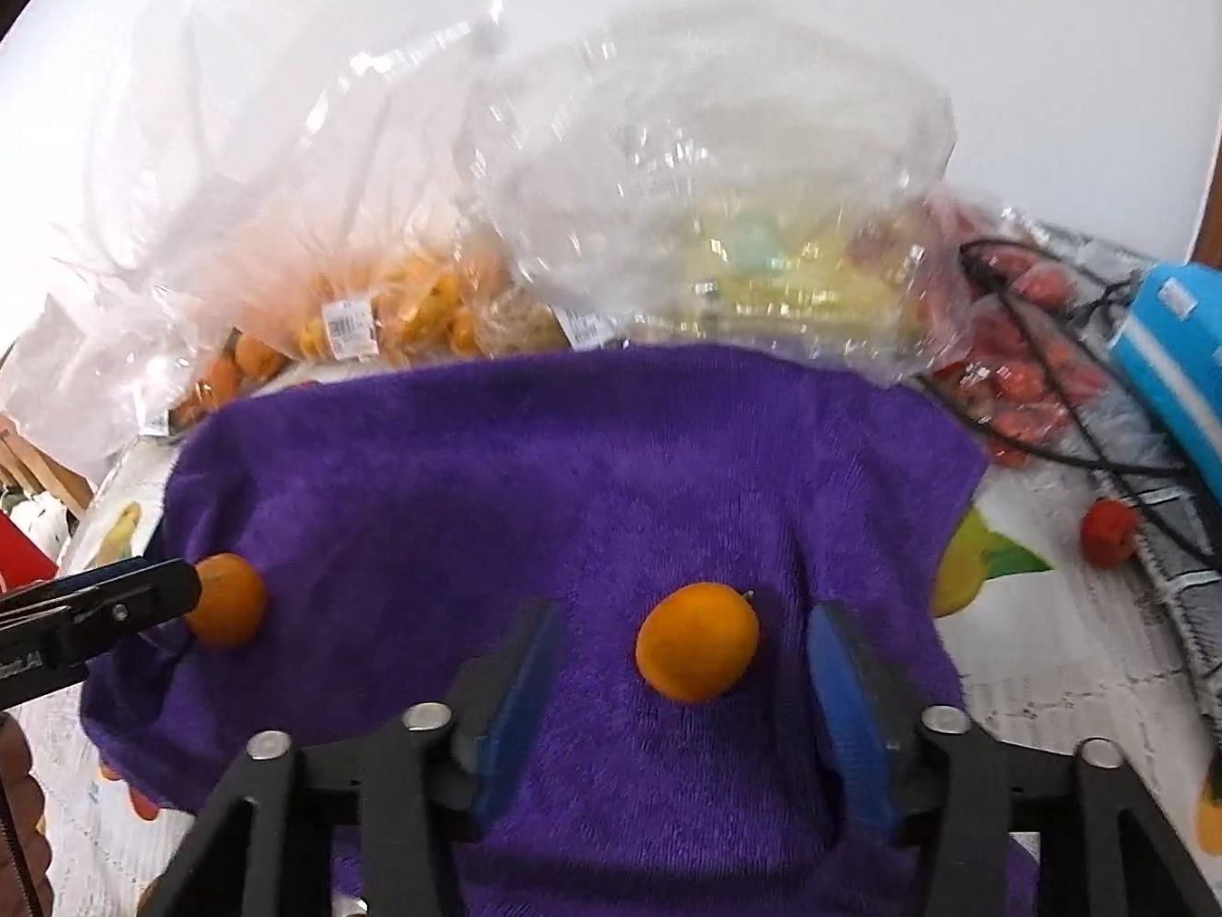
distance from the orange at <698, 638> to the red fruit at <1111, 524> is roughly 158 millimetres
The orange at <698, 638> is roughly 36 millimetres across.
